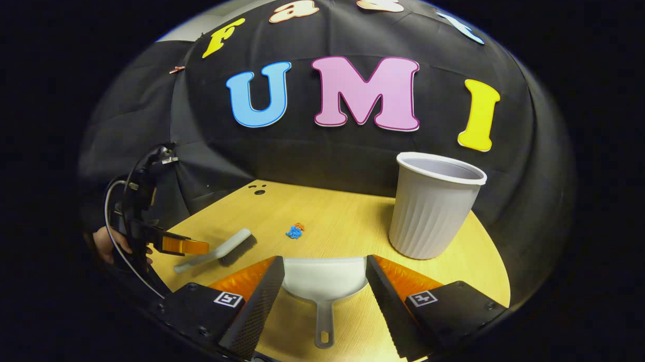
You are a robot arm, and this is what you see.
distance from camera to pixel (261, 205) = 24.0 in
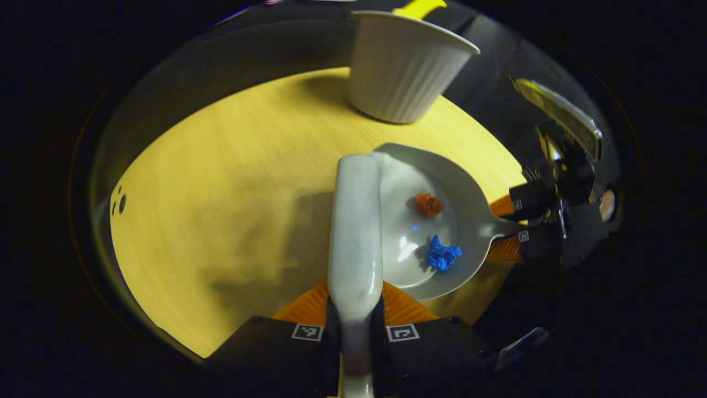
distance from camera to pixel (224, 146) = 8.4 in
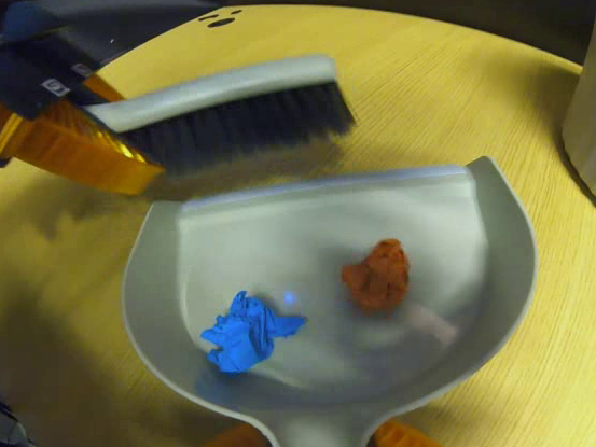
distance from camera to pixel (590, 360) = 4.9 in
